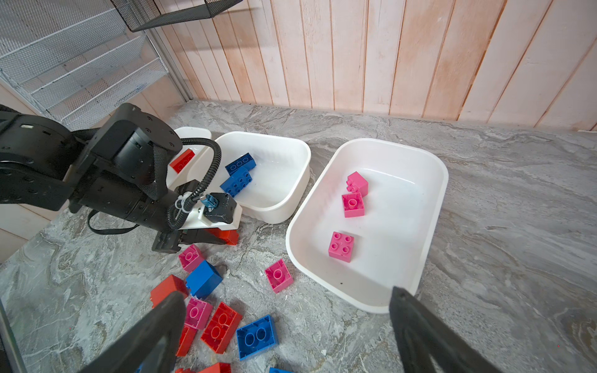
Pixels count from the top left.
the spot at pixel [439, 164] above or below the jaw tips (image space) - Above.
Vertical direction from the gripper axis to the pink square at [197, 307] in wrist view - Down.
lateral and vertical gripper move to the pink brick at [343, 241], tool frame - Right by 92 mm; down by 129 mm.
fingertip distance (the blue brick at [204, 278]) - 274 mm.
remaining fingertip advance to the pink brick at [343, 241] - 180 mm.
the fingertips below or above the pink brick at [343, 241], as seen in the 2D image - Below.
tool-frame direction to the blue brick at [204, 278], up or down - Down.
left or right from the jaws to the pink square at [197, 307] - Left.
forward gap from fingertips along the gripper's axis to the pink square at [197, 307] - 138 mm.
